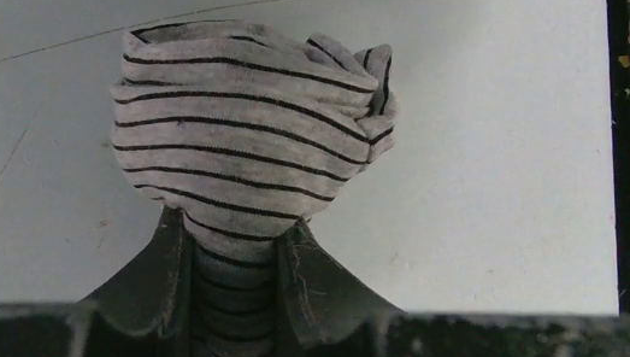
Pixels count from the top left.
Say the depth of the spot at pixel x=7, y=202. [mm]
139 millimetres
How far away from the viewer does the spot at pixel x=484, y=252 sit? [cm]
21 centimetres
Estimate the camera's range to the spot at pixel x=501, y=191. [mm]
204 millimetres
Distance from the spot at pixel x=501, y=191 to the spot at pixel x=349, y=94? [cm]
11 centimetres
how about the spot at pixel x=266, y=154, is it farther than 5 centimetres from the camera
yes
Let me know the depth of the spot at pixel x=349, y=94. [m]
0.11 metres
